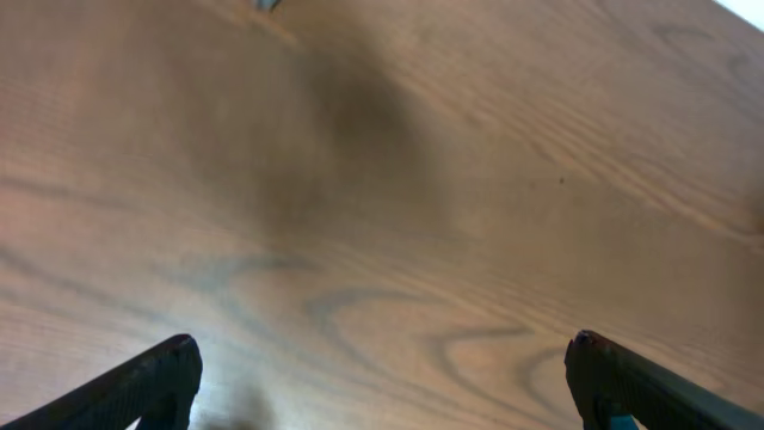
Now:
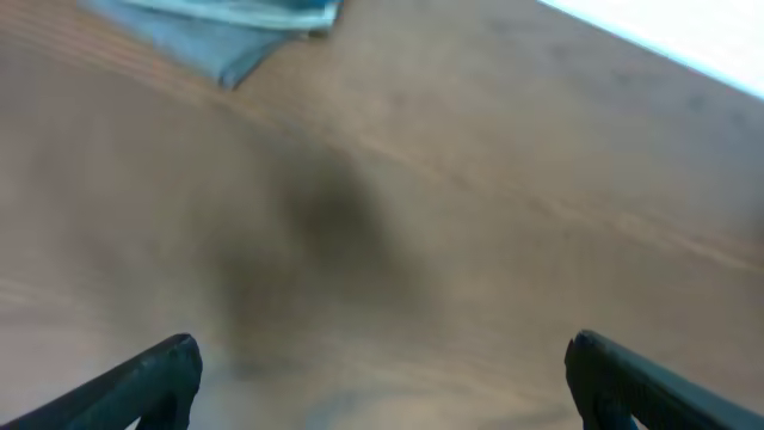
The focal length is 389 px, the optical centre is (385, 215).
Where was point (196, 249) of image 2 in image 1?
[235, 159]
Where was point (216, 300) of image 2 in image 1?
[250, 205]
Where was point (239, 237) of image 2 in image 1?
[271, 153]
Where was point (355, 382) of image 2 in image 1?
[358, 283]
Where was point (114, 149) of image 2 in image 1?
[164, 61]
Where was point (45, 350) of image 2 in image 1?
[120, 229]
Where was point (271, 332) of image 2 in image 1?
[294, 236]
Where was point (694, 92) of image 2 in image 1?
[736, 49]
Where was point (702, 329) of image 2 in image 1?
[666, 279]
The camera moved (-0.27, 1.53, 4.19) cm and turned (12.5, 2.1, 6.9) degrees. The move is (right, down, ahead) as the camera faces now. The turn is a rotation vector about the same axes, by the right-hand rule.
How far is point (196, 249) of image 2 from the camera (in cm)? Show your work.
In image 1: (235, 159)
Lens distortion: small
With the camera's turn undone = (235, 159) rotated by (-12.5, -2.1, -6.9) degrees = (218, 263)
Disparity in x = 218 - 196 = 22 px
Pixels from centre = 218 - 385 = -167 px
Depth = (focal length * move right - pixels from centre * move ahead) / disparity = (389 * (-0.27) - (-167) * 4.19) / 22 = (-105.03 - (-699.73)) / 22 = 594.7 / 22 = 27.0 cm
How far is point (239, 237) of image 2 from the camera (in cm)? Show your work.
In image 1: (271, 153)
Lens distortion: small
With the camera's turn undone = (271, 153) rotated by (-12.5, -2.1, -6.9) degrees = (255, 253)
Disparity in x = 255 - 239 = 16 px
Pixels from centre = 255 - 385 = -130 px
Depth = (focal length * move right - pixels from centre * move ahead) / disparity = (389 * (-0.27) - (-130) * 4.19) / 16 = (-105.03 - (-544.7)) / 16 = 439.67 / 16 = 27.5 cm
